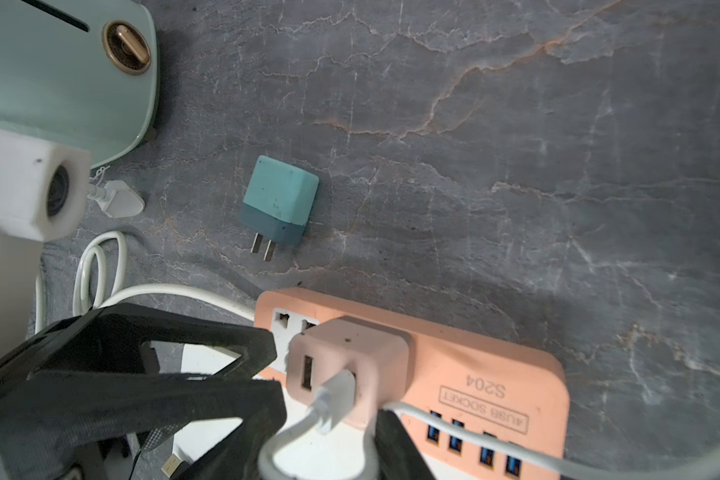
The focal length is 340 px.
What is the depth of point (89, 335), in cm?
14.3
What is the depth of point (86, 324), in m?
0.142
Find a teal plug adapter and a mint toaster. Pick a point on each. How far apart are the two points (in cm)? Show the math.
Teal plug adapter: at (280, 202), depth ~ 21.1 cm
Mint toaster: at (20, 51), depth ~ 22.9 cm
Difference across the image ~ 20.2 cm
Depth difference = 22.9 - 21.1 = 1.8 cm
Distance = sqrt(difference across the image**2 + depth difference**2) = sqrt(20.2**2 + 1.8**2) = 20.3 cm
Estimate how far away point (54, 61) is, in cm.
24.5
